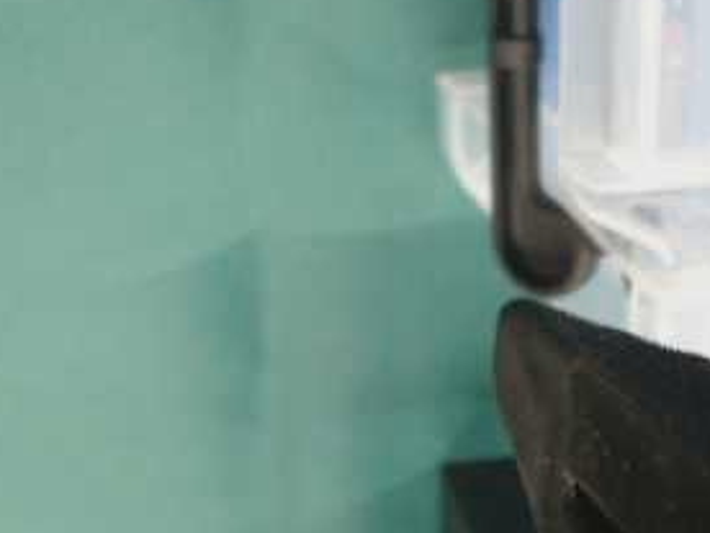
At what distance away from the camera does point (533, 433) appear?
0.154 meters

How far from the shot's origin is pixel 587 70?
0.252 metres

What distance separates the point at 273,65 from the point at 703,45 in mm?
169

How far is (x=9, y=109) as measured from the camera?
0.388 m

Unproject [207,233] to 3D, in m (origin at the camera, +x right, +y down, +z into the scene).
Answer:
(-0.037, -0.008, 0.409)

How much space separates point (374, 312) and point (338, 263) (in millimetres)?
17

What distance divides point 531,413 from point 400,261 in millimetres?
268

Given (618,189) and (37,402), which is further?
(37,402)

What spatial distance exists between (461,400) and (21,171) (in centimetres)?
13.2

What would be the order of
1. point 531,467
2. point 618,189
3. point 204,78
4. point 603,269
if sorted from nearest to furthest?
1. point 531,467
2. point 618,189
3. point 603,269
4. point 204,78

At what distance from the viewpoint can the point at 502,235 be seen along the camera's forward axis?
0.321 metres

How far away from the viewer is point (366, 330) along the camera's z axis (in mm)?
427

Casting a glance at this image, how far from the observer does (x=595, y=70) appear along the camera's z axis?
0.250 meters

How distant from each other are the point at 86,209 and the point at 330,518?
0.363 ft

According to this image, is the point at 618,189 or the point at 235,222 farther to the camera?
the point at 235,222

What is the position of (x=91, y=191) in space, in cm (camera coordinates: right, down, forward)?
(-6.4, -1.8, 39.9)

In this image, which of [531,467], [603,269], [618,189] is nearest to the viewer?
[531,467]

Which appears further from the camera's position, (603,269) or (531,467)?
(603,269)

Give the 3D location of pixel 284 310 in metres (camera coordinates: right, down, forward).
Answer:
(-0.018, 0.011, 0.421)

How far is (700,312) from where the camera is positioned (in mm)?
258

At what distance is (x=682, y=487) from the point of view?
0.120m

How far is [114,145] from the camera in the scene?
0.396 meters

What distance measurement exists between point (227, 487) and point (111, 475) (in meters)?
0.031
